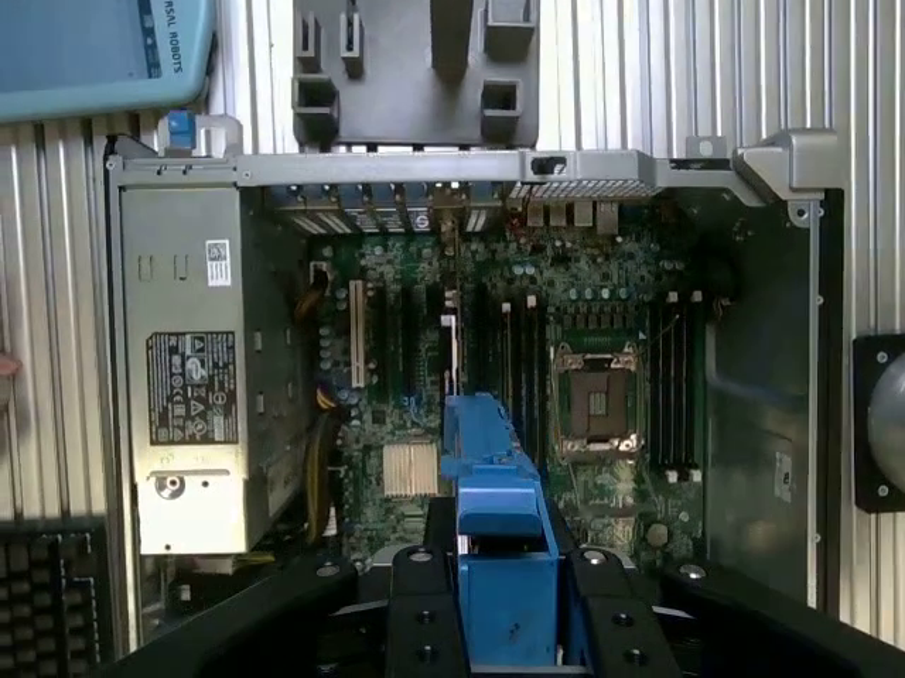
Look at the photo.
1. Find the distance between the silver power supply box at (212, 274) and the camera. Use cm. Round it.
31 centimeters
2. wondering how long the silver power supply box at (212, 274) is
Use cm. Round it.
21 centimeters
